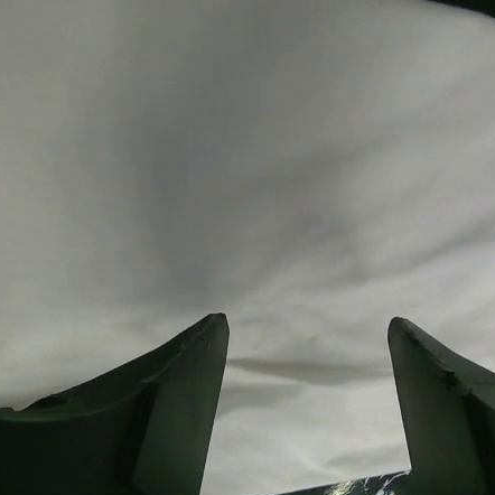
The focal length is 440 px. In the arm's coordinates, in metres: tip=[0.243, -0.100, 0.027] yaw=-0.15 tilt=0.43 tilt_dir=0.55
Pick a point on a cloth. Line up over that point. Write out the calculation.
Cloth: pixel (317, 170)
Spot straight below the gripper: (287, 288)
Error right in the picture ≈ 0.012 m
Error up in the picture ≈ 0.046 m
Picture right, in the arm's axes = (cos(yaw), sin(yaw)) = (cos(-0.15), sin(-0.15)) = (0.989, -0.149)
Picture up, in the arm's axes = (-sin(yaw), cos(yaw)) = (0.149, 0.989)
Move = error right × picture right + error up × picture up = 0.012 × (0.989, -0.149) + 0.046 × (0.149, 0.989) = (0.019, 0.044) m
New position = tip + move = (0.243, -0.100) + (0.019, 0.044) = (0.262, -0.056) m
Length of the move = √(0.019² + 0.044²) = 0.048 m
Lined up already (within 0.02 m)? 0.048 ≥ 0.02, so no
